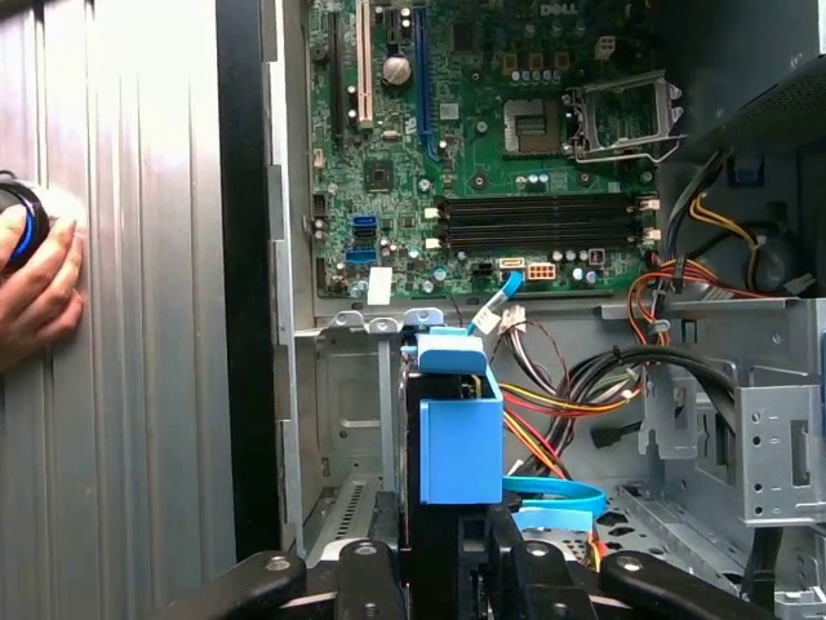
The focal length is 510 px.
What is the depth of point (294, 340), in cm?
22.0
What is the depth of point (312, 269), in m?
0.366
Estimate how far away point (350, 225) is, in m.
0.363
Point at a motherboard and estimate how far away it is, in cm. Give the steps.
Location: (492, 134)
Endpoints: (312, 149), (671, 149)
Apparent span = 671 - 312 = 359 px
Physical span ≈ 24.6 cm
Distance from the camera = focal length · physical span / apparent span = 510 · 24.6 / 359 = 34.9 cm
